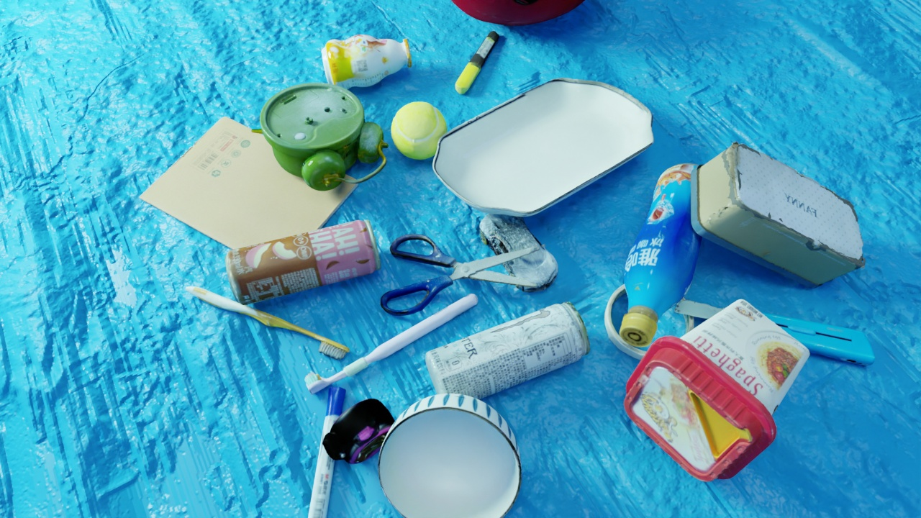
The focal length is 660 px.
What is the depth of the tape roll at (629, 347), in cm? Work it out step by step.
Endpoints: (611, 294), (689, 331)
True span ≈ 8.5 cm
Span in the image = √((689 − 611)² + (331 − 294)²) = 86 px
Depth = focal length × true span ÷ span in the image = 660 × 8.5 ÷ 86 = 65.2 cm
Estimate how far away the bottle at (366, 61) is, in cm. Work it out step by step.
Endpoints: (323, 67), (410, 51)
True span ≈ 11.1 cm
Span in the image = √((410 − 323)² + (67 − 51)²) = 88 px
Depth = focal length × true span ÷ span in the image = 660 × 11.1 ÷ 88 = 83.2 cm
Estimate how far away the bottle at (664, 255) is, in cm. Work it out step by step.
Endpoints: (692, 165), (632, 346)
True span ≈ 18.8 cm
Span in the image = √((692 − 632)² + (346 − 165)²) = 191 px
Depth = focal length × true span ÷ span in the image = 660 × 18.8 ÷ 191 = 65.0 cm
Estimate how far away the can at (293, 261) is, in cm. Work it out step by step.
Endpoints: (229, 280), (376, 244)
True span ≈ 15.5 cm
Span in the image = √((376 − 229)² + (280 − 244)²) = 151 px
Depth = focal length × true span ÷ span in the image = 660 × 15.5 ÷ 151 = 67.7 cm
